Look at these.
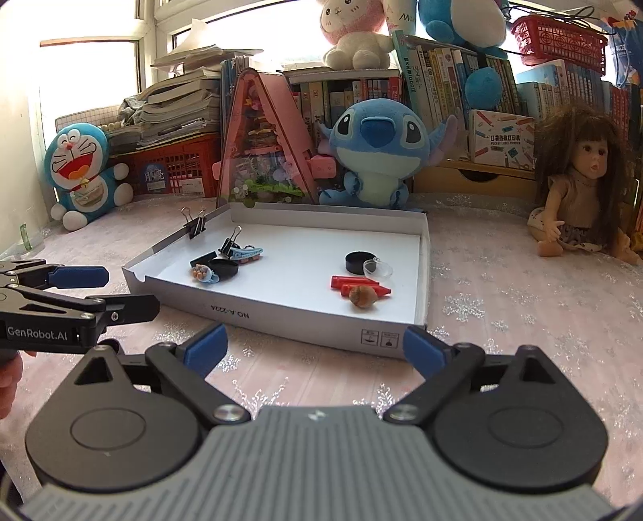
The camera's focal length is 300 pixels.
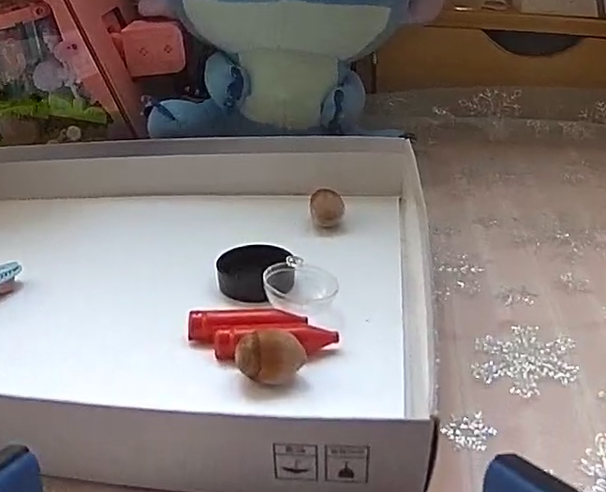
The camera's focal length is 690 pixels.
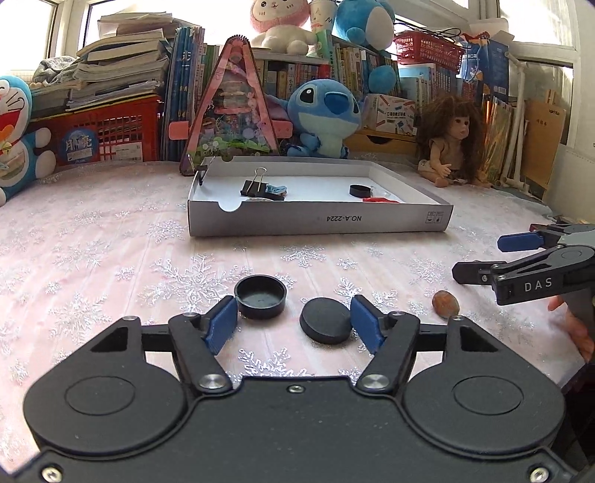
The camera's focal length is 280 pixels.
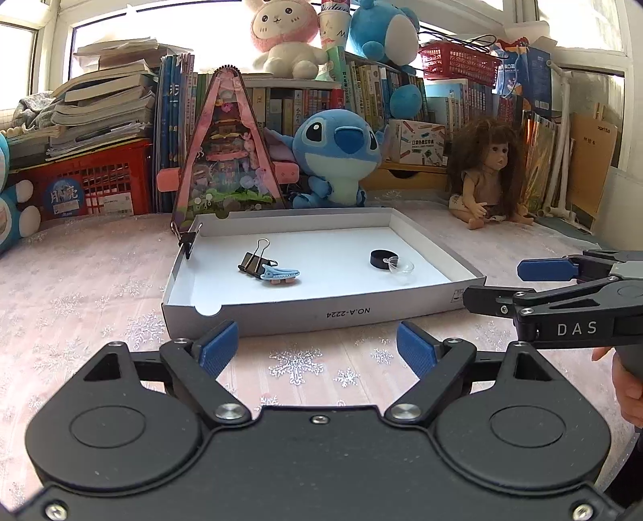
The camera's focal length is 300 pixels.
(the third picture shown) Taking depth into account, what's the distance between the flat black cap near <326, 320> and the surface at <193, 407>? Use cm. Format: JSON {"estimate_cm": 12}
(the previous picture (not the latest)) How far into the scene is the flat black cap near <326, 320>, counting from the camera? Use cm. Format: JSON {"estimate_cm": 16}
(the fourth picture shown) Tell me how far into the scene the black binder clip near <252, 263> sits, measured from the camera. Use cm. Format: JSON {"estimate_cm": 32}
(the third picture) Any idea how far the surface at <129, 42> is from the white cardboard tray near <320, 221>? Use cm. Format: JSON {"estimate_cm": 50}
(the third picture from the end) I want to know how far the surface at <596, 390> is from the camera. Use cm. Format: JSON {"estimate_cm": 24}
